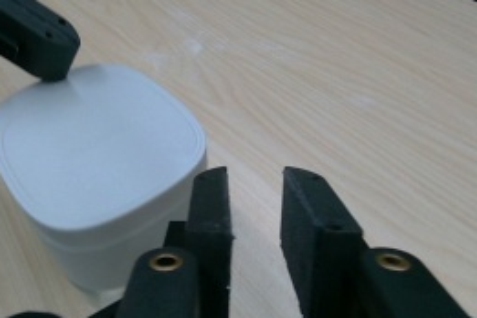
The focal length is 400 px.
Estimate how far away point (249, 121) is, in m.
0.33
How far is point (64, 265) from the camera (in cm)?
15.5
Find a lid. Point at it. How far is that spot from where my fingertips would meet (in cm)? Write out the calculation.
Where the fingertips would meet: at (251, 198), depth ≈ 11.2 cm
Lid: at (95, 137), depth ≈ 15.4 cm
Forward = object depth - fingertip depth = 15.4 - 11.2 = 4.2 cm
Right of the fingertips ≈ -5.7 cm
Down from the fingertips ≈ -2.1 cm
Total distance = √(forward² + right² + down²) = √(4.2² + (-5.7)² + (-2.1)²) = 7.4 cm
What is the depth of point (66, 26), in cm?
17.1
